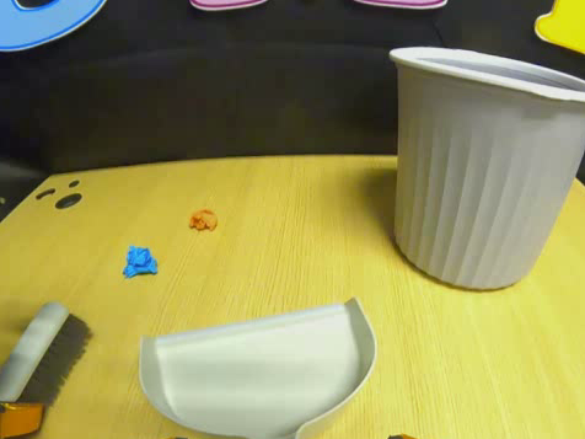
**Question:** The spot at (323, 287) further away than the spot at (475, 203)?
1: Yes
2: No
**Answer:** 1

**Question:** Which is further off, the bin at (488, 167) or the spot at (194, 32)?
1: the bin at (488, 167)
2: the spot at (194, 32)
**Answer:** 2

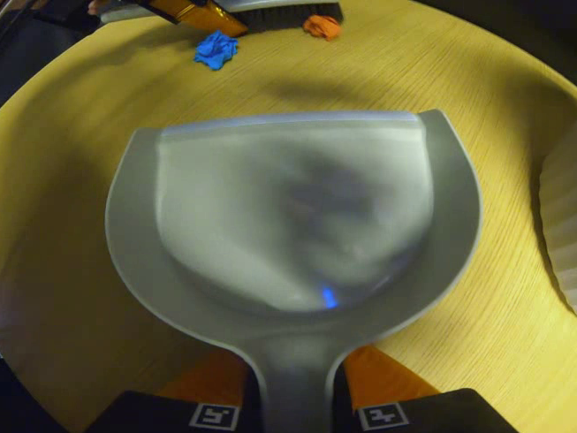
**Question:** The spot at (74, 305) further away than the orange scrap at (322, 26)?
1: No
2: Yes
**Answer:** 1

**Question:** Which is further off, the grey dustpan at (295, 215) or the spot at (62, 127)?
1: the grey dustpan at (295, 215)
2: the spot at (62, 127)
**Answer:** 2

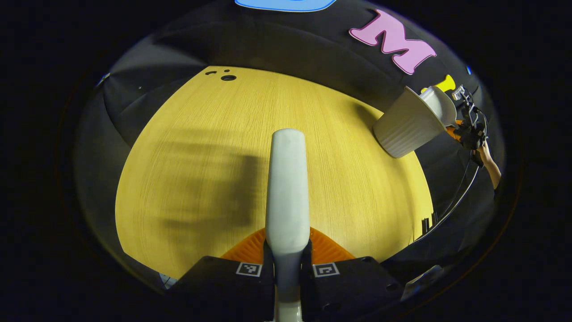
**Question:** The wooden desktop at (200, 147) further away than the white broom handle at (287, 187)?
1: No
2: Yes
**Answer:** 2

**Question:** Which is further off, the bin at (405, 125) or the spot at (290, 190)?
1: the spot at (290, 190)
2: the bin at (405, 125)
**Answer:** 2

